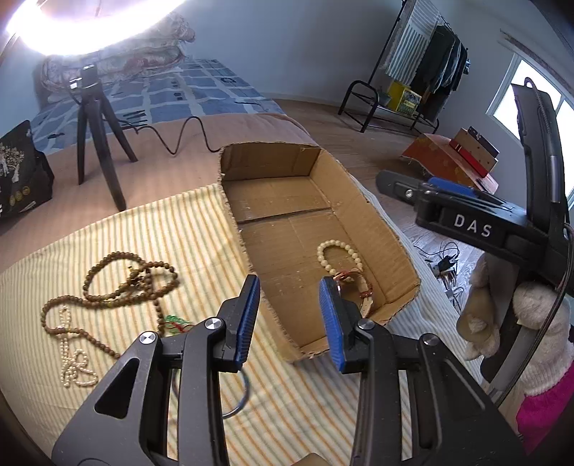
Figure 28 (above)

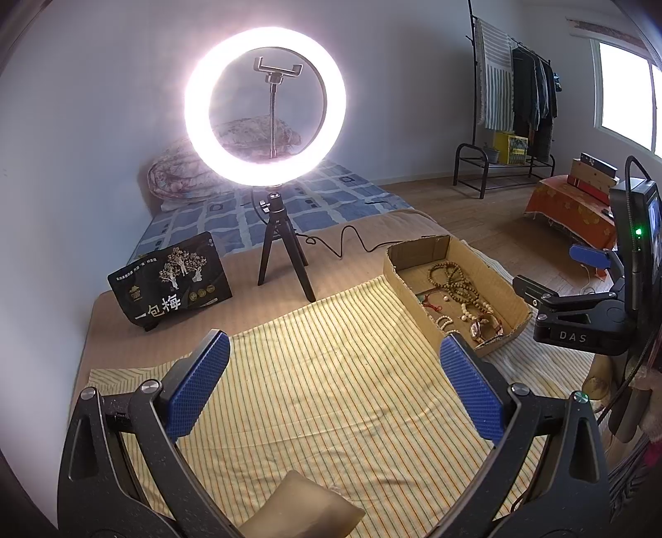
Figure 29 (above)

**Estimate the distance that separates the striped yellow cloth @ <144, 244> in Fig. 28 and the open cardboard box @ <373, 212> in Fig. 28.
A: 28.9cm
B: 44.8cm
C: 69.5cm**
A: 28.9cm

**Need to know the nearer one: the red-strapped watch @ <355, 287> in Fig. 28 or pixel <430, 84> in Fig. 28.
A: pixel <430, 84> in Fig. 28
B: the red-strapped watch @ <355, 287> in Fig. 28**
B: the red-strapped watch @ <355, 287> in Fig. 28

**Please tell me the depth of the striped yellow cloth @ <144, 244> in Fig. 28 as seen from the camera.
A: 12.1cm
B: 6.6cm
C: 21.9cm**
C: 21.9cm

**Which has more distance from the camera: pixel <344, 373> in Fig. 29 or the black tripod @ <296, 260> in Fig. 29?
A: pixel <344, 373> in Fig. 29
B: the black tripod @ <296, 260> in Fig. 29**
B: the black tripod @ <296, 260> in Fig. 29

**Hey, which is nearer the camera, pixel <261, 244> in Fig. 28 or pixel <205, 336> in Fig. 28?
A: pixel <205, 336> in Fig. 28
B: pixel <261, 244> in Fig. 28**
A: pixel <205, 336> in Fig. 28

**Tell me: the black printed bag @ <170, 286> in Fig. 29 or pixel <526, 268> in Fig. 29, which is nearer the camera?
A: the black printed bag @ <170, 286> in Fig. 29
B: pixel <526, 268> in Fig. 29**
A: the black printed bag @ <170, 286> in Fig. 29

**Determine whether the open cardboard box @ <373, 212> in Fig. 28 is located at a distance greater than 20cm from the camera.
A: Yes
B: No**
A: Yes

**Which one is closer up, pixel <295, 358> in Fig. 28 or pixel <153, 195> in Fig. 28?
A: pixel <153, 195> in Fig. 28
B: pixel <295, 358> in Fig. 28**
B: pixel <295, 358> in Fig. 28

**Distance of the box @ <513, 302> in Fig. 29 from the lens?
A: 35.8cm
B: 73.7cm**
A: 35.8cm

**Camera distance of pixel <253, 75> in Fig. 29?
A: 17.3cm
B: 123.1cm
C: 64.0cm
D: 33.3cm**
B: 123.1cm

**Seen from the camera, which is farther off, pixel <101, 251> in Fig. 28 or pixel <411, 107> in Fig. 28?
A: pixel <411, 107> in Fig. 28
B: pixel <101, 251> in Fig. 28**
A: pixel <411, 107> in Fig. 28

